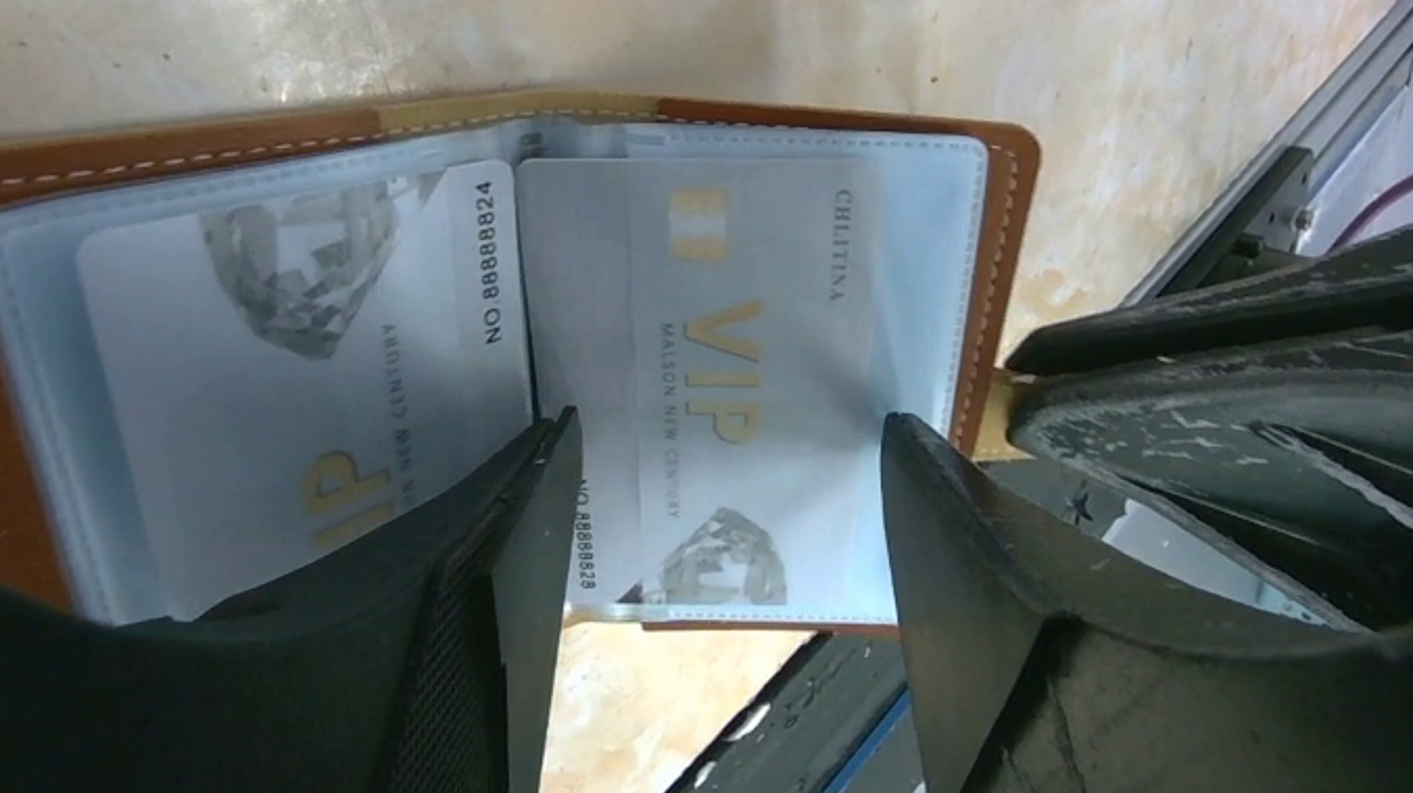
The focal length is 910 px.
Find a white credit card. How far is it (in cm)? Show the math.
Position in the image: (312, 334)
Opposite edges: (120, 430), (525, 329)
Size in pixels = √((525 - 120)² + (430 - 329)²) = 417 px
Real size ≈ 5.1 cm
Depth = focal length · real size / size in pixels = 910 · 5.1 / 417 = 11.1 cm
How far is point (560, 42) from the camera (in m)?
0.14
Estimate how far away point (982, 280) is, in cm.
13.7
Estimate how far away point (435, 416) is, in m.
0.13
